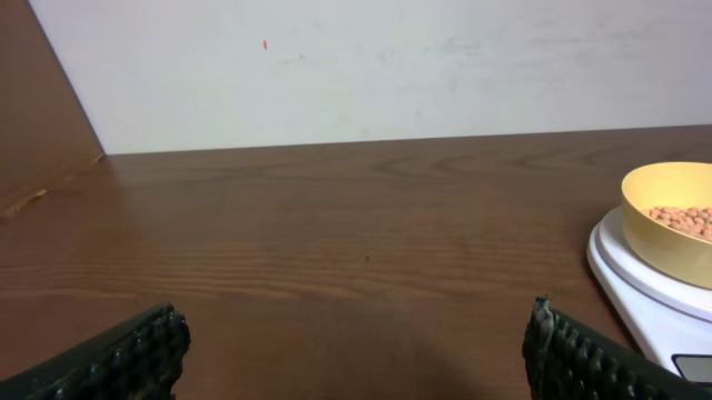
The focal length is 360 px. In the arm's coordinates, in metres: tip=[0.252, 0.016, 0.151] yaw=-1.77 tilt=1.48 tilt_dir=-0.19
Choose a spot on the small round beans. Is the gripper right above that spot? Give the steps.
Small round beans: pixel (684, 220)
Where the gripper would land: below the image
Error right in the image ≈ 0.256 m
Error up in the image ≈ 0.175 m
Image right, in the arm's axes = (cos(yaw), sin(yaw)) = (cos(-1.77), sin(-1.77)) = (-0.198, -0.980)
Image up, in the arm's axes = (-sin(yaw), cos(yaw)) = (0.980, -0.198)
Move = error right × image right + error up × image up = 0.256 × (-0.198, -0.980) + 0.175 × (0.980, -0.198) = (0.121, -0.286) m
New position = tip + move = (0.252, 0.016) + (0.121, -0.286) = (0.373, -0.270) m
Length of the move = √(0.121² + (-0.286)²) = 0.311 m
Lined up (within 0.02 m)? 0.311 ≥ 0.02, so no
